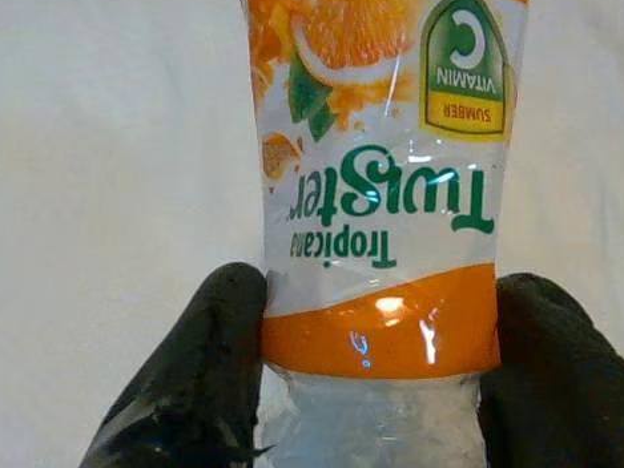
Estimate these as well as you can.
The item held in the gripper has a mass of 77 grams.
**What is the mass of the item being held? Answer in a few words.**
77 grams

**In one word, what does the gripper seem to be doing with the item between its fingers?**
Grasping

**Find the distance between the plastic bottle at (379, 243) and the camera.**
75 mm or so.

**Please tell me the depth of pixel (188, 205) as seen from the camera.**
Estimated at 236 mm.

**I want to know how far pixel (610, 386) is from the camera.**
Depth: 64 mm.

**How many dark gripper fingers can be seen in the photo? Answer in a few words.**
Two fingers

**I need the depth offset of pixel (596, 69) relative to pixel (48, 407), please.**
Pixel (596, 69) is 155 mm farther back.

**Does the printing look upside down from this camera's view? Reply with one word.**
Yes

